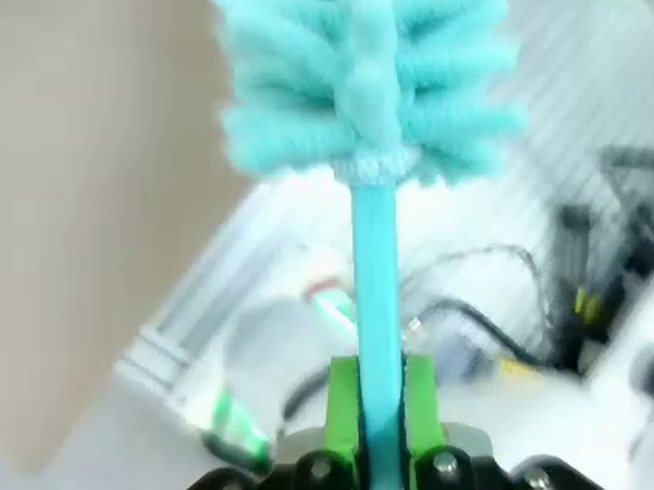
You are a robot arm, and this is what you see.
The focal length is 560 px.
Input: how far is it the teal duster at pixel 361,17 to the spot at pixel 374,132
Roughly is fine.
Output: 2 cm
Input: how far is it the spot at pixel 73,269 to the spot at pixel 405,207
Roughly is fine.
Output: 38 cm
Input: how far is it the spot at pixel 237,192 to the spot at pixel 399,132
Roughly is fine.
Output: 33 cm
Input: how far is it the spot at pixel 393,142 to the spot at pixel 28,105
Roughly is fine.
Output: 35 cm
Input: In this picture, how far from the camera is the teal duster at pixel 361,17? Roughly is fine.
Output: 10 cm
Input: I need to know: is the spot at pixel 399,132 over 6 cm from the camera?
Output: Yes
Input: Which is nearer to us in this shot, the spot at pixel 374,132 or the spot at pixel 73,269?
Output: The spot at pixel 374,132
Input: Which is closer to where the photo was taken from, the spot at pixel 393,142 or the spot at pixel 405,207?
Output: The spot at pixel 393,142
